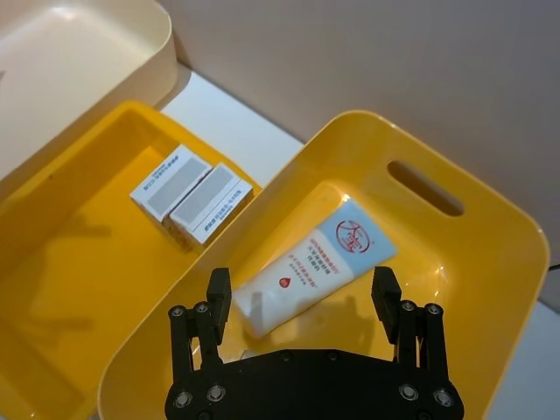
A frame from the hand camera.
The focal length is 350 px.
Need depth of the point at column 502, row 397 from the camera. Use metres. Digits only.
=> 0.332
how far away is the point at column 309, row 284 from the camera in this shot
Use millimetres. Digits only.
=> 311
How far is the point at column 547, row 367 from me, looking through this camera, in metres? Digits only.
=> 0.342
